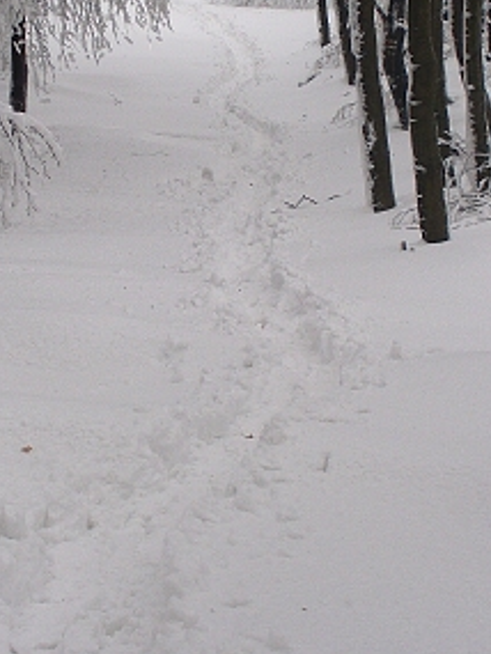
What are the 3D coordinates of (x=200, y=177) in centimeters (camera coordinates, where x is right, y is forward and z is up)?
(-59, 1114, 198)

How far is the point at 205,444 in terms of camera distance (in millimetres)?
3772

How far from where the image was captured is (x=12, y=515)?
299 cm

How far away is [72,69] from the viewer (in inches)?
720

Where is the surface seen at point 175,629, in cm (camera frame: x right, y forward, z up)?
(-19, 246, -81)

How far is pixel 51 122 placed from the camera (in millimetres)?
13259

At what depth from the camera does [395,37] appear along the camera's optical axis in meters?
11.8

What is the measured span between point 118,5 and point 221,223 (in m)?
2.46

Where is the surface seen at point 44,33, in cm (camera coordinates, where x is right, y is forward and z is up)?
(-233, 958, 341)

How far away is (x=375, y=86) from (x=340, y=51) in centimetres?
977

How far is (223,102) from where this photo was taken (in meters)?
17.4

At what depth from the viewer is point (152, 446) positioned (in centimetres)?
372

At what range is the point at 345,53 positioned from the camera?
15725mm

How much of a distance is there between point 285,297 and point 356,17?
3598 mm

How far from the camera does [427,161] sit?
707cm
